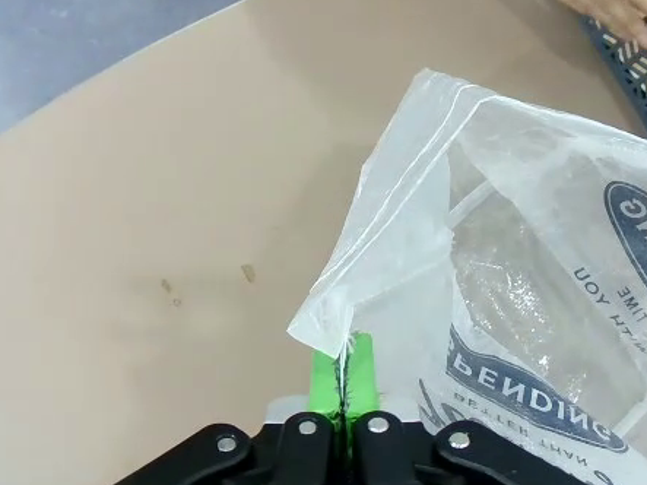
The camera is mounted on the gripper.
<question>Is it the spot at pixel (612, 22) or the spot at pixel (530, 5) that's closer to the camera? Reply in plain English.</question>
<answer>When the spot at pixel (612, 22) and the spot at pixel (530, 5) are compared by distance to the camera, the closer is the spot at pixel (612, 22).</answer>
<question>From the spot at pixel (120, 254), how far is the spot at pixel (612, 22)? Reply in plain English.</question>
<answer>The direct distance between the spot at pixel (120, 254) and the spot at pixel (612, 22) works out to 38.0cm.</answer>
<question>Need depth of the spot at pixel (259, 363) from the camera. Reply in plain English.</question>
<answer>The spot at pixel (259, 363) has a depth from the camera of 35.4cm.</answer>
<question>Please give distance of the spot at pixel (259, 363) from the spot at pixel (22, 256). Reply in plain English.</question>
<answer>The 3D distance between the spot at pixel (259, 363) and the spot at pixel (22, 256) comes to 19.4cm.</answer>
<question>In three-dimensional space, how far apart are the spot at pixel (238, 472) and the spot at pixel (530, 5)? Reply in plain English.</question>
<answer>The distance of the spot at pixel (238, 472) from the spot at pixel (530, 5) is about 43.2cm.</answer>
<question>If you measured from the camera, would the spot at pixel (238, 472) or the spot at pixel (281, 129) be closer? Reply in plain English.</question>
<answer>Comparing the spot at pixel (238, 472) with the spot at pixel (281, 129), the nearer to the camera is the spot at pixel (238, 472).</answer>
